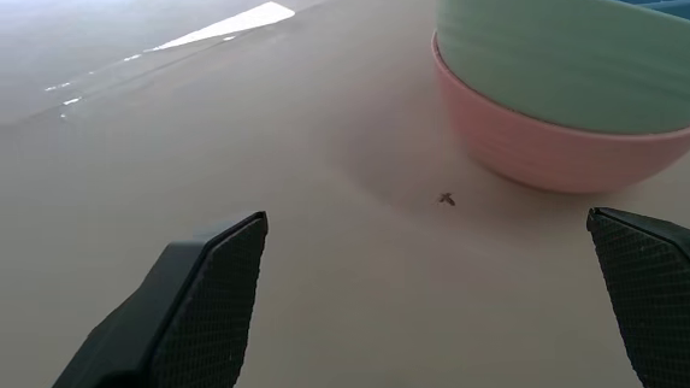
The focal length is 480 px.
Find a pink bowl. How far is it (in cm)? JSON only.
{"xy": [567, 152], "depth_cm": 18.7}
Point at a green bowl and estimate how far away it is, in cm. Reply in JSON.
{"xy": [578, 56], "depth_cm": 16.3}
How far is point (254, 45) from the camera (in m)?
0.333
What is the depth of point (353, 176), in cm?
23.2
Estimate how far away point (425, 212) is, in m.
0.214
